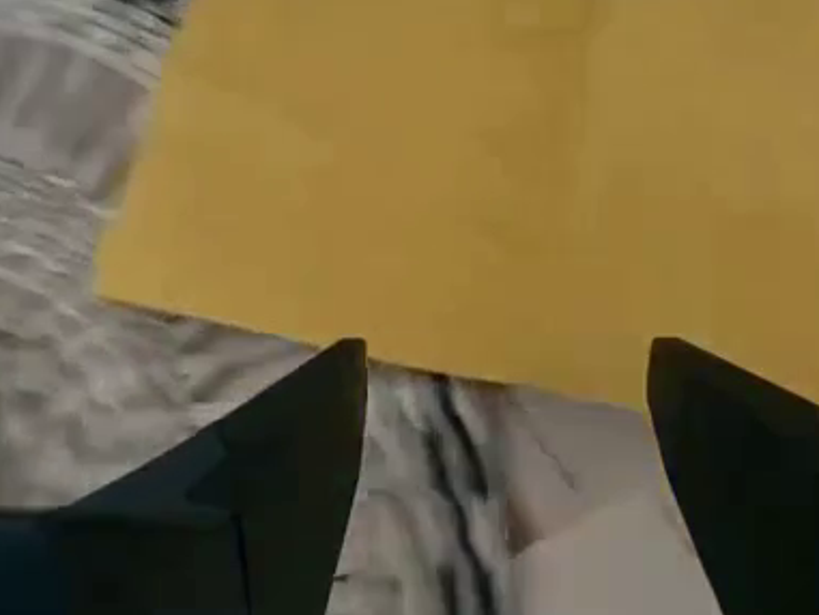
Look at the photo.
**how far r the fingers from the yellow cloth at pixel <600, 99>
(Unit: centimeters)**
About 7.3 cm.

